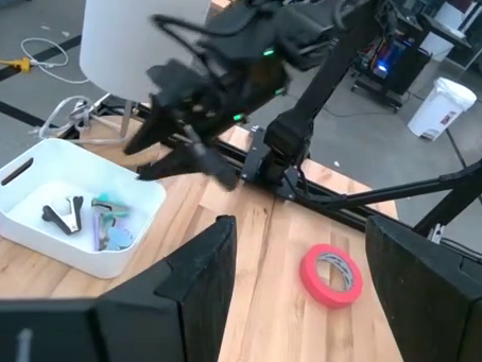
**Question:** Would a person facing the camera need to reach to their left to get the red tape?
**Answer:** yes

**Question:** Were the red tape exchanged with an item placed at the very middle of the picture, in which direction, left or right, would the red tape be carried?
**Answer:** left

